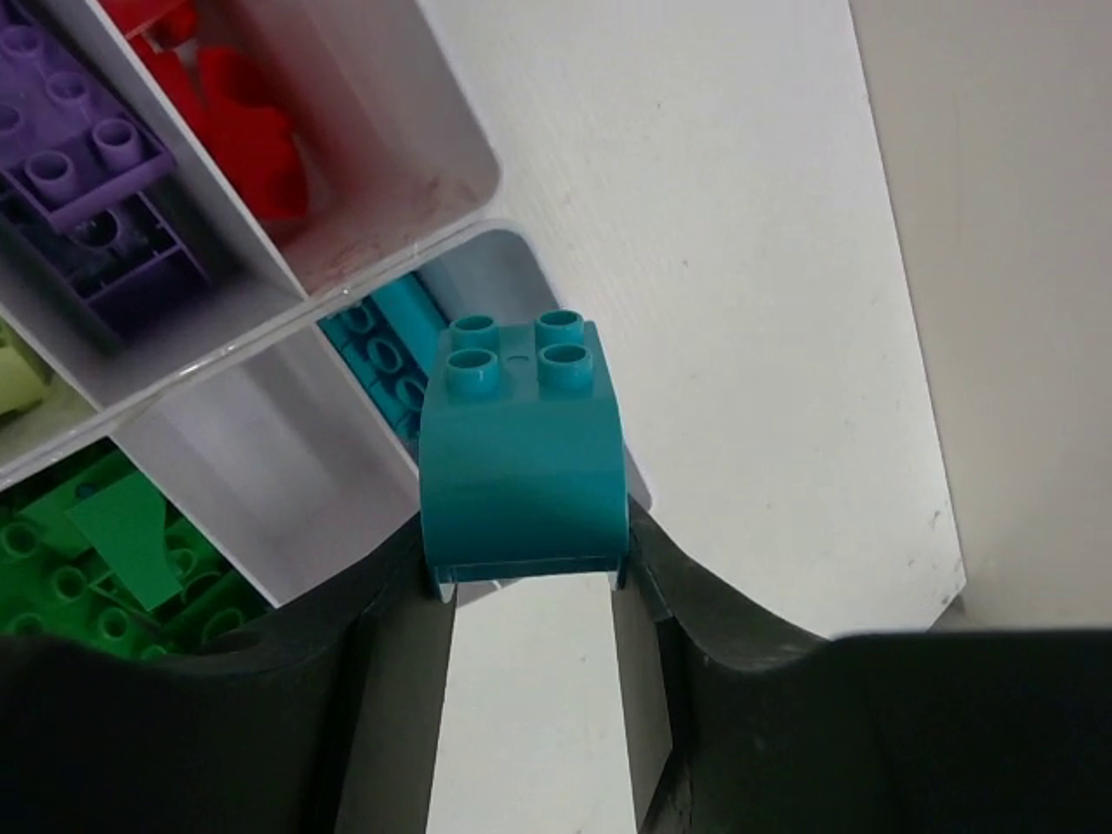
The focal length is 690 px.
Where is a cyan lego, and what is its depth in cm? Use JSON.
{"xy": [523, 452], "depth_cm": 11.0}
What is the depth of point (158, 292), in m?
0.201
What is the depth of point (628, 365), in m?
0.348
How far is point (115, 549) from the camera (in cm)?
16.6
